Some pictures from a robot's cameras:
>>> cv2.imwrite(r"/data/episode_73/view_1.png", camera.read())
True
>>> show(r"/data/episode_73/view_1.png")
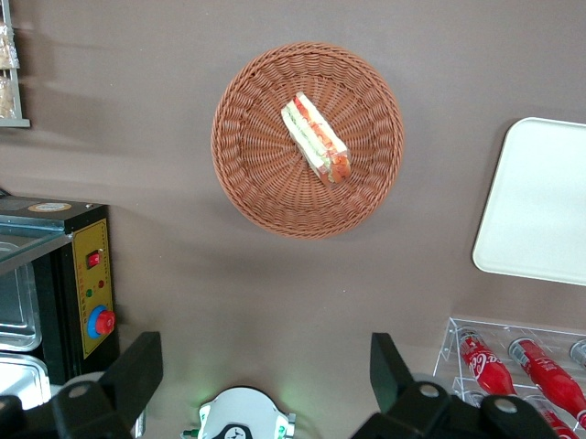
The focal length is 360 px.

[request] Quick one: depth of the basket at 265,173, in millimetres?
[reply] Approximately 598 mm.
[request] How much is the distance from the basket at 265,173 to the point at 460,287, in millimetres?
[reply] Approximately 408 mm.
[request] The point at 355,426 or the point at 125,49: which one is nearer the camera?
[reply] The point at 125,49.
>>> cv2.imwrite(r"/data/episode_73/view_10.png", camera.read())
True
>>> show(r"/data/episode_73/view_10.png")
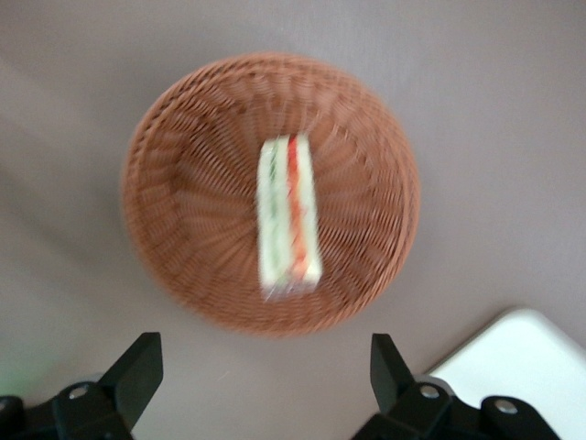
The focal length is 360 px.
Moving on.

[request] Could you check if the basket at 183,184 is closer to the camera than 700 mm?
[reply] Yep.
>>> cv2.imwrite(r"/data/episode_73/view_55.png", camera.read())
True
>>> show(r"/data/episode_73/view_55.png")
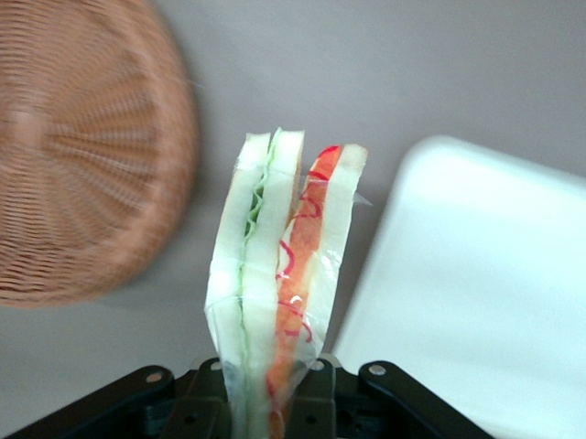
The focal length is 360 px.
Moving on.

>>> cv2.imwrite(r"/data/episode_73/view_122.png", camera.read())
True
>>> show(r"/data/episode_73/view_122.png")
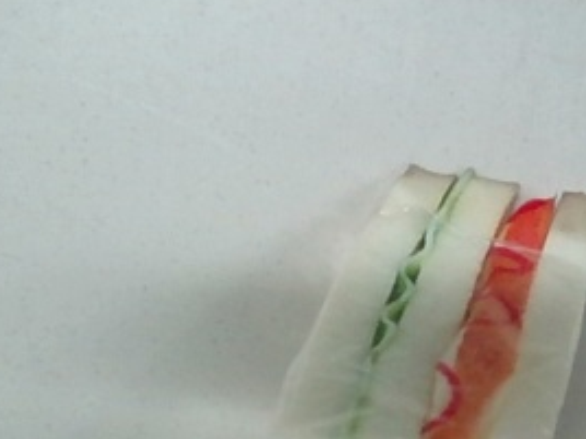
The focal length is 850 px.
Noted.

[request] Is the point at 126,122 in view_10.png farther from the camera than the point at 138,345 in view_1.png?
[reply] Yep.
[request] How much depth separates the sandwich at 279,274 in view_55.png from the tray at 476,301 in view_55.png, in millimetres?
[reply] Approximately 234 mm.
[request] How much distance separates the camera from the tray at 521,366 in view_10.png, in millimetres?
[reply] Approximately 477 mm.
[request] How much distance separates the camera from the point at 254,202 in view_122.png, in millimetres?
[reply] Approximately 206 mm.
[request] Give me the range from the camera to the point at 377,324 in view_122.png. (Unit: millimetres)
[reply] Approximately 150 mm.
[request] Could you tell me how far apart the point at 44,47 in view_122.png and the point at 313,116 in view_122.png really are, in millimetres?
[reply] Approximately 63 mm.
